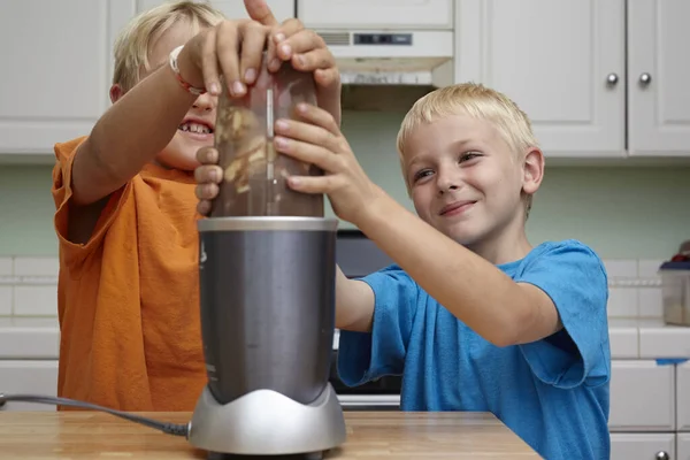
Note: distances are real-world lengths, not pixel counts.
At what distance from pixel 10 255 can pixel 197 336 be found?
6.01 ft

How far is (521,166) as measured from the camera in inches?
42.1

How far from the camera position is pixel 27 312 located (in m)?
2.56

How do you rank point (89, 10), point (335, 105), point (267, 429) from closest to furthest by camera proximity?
point (267, 429)
point (335, 105)
point (89, 10)

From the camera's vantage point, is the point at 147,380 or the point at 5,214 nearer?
the point at 147,380

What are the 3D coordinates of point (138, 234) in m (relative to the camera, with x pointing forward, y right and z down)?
(1.03, -0.26, 0.01)

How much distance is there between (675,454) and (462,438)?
1631 mm

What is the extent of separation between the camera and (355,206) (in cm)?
62

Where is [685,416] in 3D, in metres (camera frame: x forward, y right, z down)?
(2.03, 0.85, 0.47)

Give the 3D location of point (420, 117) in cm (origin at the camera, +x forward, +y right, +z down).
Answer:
(104, 10, -14)

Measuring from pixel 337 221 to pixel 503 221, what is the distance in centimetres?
48

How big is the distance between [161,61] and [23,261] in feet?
5.77

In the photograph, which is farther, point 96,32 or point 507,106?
point 96,32

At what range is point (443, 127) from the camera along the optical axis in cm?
101

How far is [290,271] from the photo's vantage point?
0.56m

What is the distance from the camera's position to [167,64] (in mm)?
723

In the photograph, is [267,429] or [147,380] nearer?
[267,429]

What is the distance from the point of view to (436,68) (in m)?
2.37

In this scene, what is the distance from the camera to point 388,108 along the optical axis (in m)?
2.63

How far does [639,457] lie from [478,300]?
1.55m

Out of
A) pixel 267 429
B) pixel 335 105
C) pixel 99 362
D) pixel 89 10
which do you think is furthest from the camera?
pixel 89 10

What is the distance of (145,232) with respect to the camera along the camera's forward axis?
3.36ft

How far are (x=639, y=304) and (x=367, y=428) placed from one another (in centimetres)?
214
